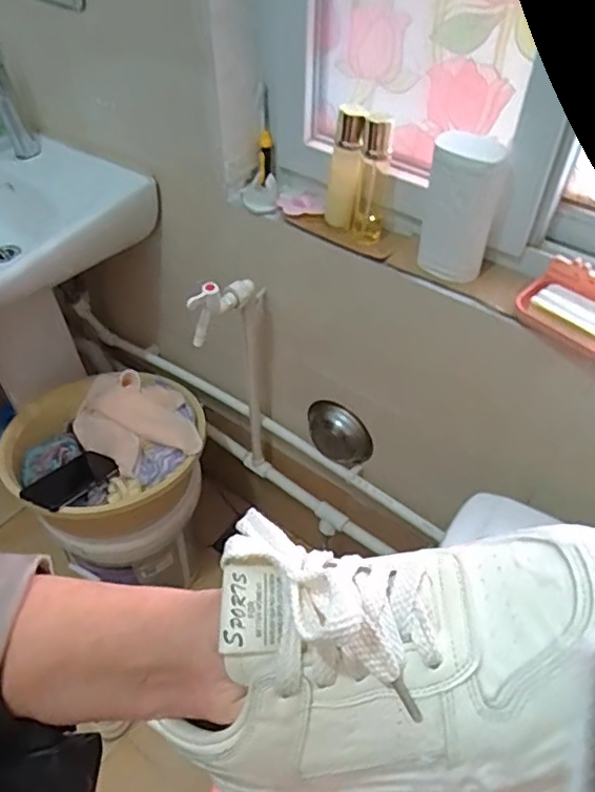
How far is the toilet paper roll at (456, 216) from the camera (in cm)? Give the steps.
Edges: (474, 134), (450, 282)
True span: about 19.7 cm
Apparent span = sqrt((474 - 450)^2 + (282 - 134)^2) = 150 px
Focal length: about 610 px
Distance = focal length * true span / apparent span = 610 * 19.7 / 150 = 80.1 cm
